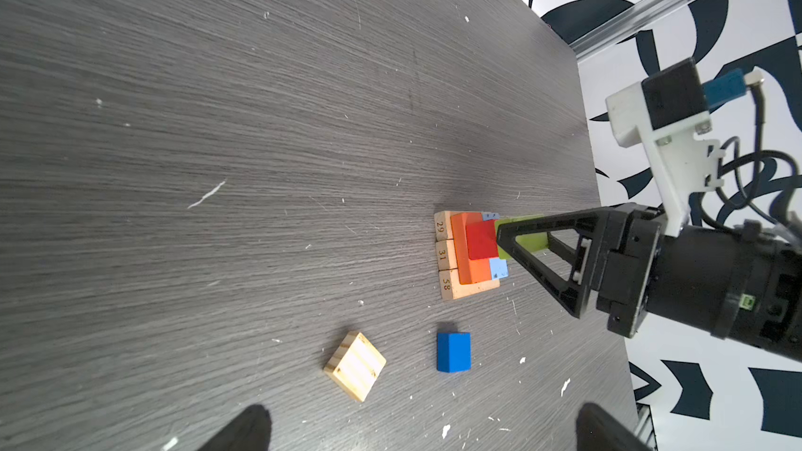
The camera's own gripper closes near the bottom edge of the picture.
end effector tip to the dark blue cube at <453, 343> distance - 17.8 cm
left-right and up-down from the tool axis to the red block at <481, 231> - right 5.6 cm, down 2.3 cm
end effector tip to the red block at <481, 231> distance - 18.9 cm
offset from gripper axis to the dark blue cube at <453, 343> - right 3.2 cm, down 10.3 cm
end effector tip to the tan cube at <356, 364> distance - 11.9 cm
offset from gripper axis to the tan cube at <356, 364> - left 3.8 cm, down 6.9 cm
